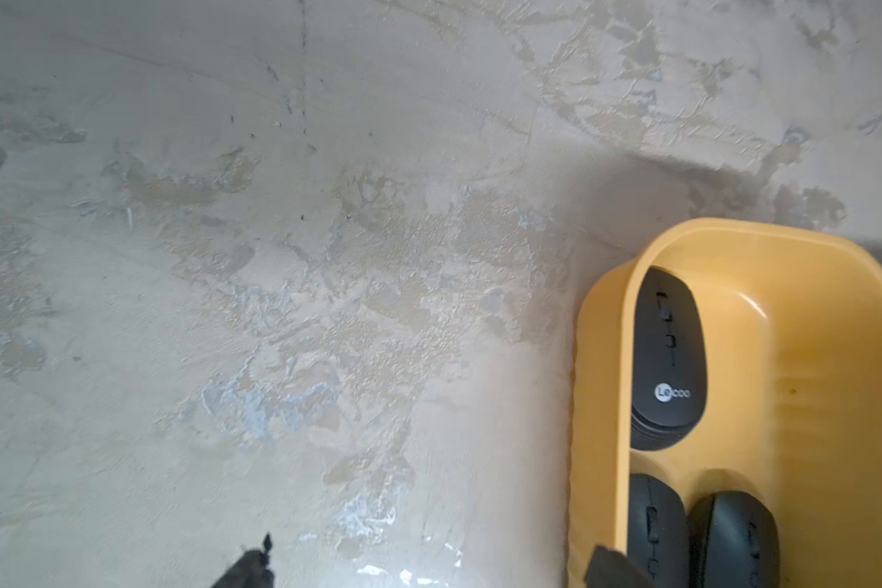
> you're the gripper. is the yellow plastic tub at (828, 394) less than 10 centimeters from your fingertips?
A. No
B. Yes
A
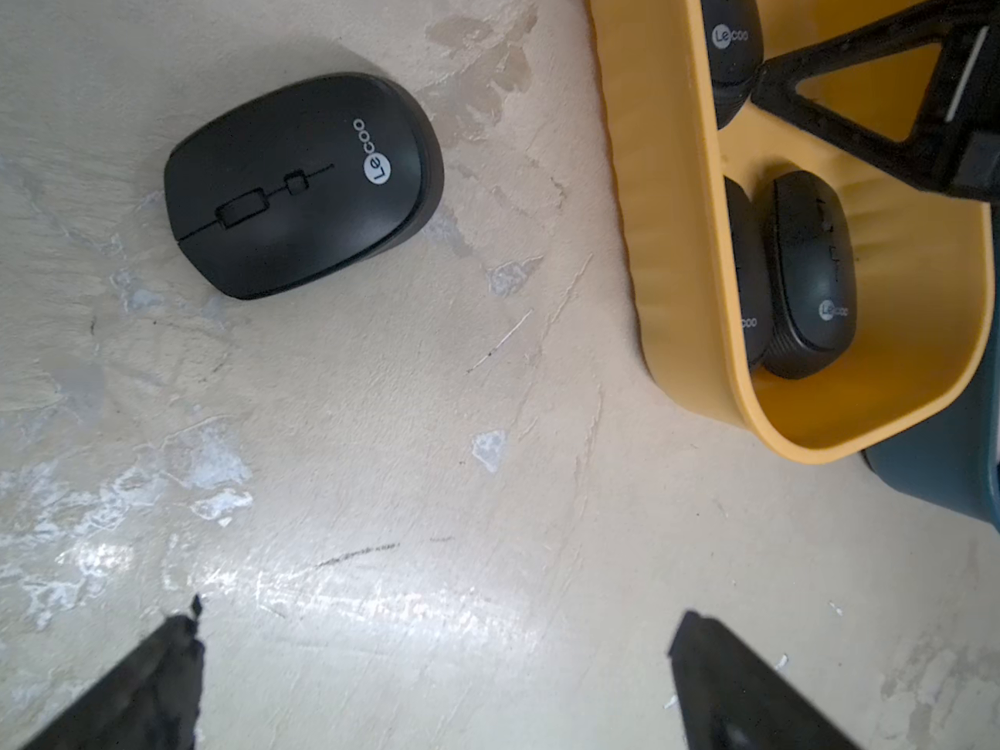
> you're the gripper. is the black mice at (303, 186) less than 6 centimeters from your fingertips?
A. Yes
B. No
B
